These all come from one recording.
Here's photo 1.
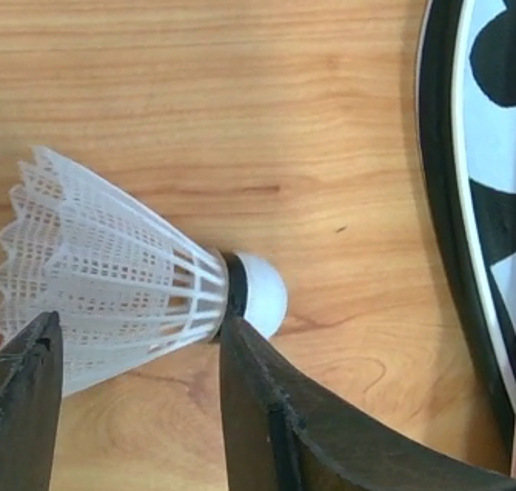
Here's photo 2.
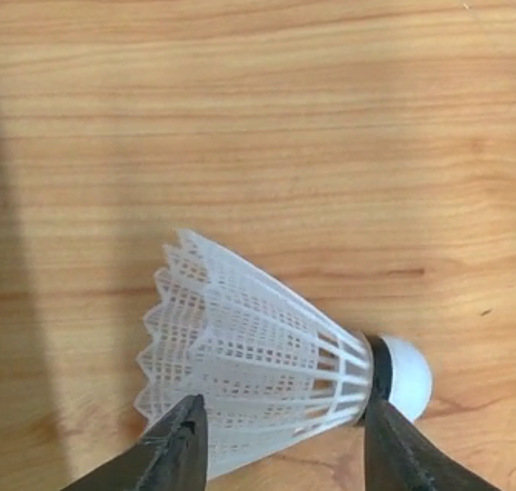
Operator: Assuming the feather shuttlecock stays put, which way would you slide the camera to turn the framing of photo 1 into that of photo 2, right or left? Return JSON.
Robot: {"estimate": "left"}
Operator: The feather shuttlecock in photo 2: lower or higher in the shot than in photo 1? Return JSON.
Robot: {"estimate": "lower"}
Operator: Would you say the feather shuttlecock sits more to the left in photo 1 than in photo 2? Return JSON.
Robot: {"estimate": "yes"}
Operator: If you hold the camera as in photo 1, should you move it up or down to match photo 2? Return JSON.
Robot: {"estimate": "up"}
